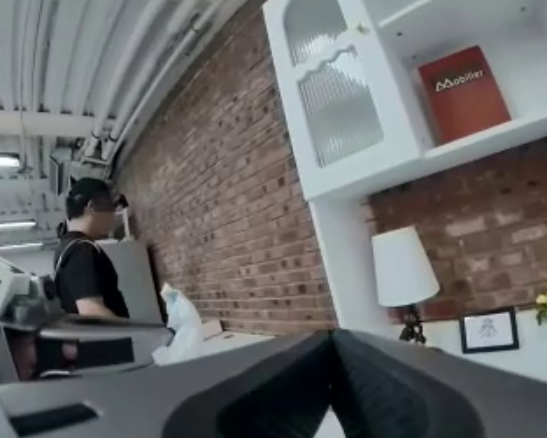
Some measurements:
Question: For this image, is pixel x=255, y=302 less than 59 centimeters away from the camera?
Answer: no

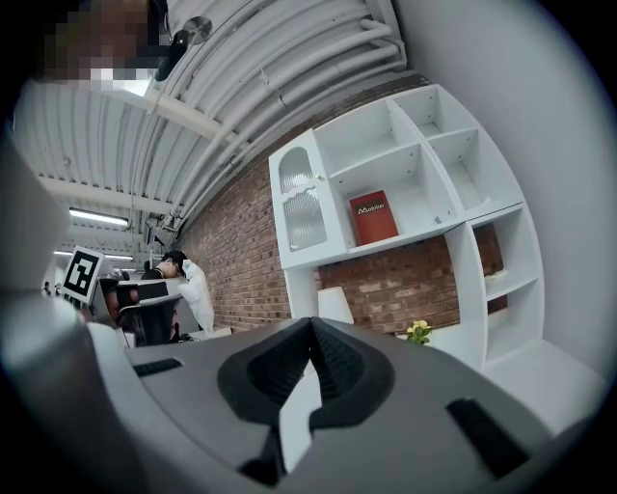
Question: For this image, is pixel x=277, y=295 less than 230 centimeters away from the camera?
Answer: yes

